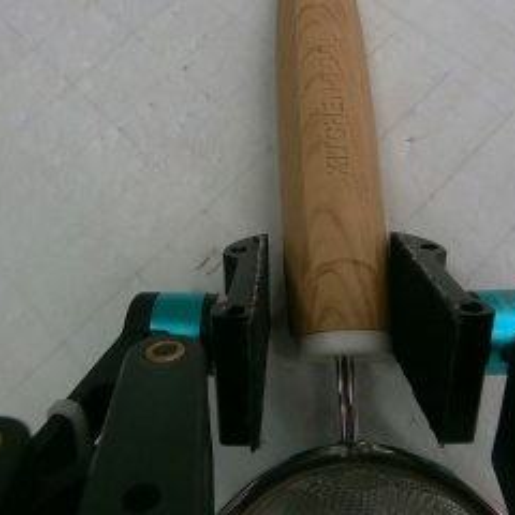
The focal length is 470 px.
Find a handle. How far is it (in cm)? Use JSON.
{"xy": [335, 241], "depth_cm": 9.4}
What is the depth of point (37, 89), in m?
0.137
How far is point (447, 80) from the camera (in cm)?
12.4
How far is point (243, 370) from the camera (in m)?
0.063
